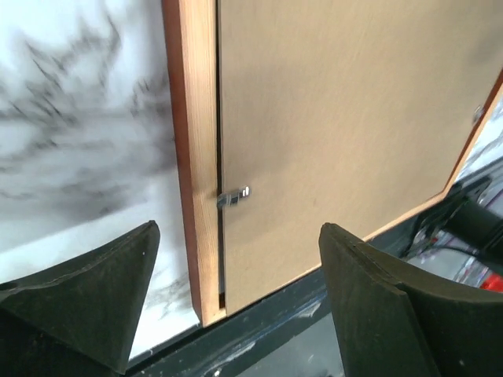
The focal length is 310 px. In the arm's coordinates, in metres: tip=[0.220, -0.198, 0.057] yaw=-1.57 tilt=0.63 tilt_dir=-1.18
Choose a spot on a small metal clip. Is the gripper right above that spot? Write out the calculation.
Small metal clip: pixel (225, 199)
Going straight down, the gripper lands at: (216, 204)
Error right in the image ≈ 0.006 m
Error up in the image ≈ 0.002 m
Image right, in the arm's axes = (cos(yaw), sin(yaw)) = (cos(-1.57), sin(-1.57)) = (0.001, -1.000)
Image up, in the arm's axes = (-sin(yaw), cos(yaw)) = (1.000, 0.001)
Move = error right · image right + error up · image up = 0.006 · (0.001, -1.000) + 0.002 · (1.000, 0.001) = (0.002, -0.006) m
New position = tip + move = (0.220, -0.198) + (0.002, -0.006) = (0.222, -0.204) m
Length of the move = √(0.002² + (-0.006)²) = 0.006 m
Lined up (within 0.02 m)? 0.006 < 0.02, so yes
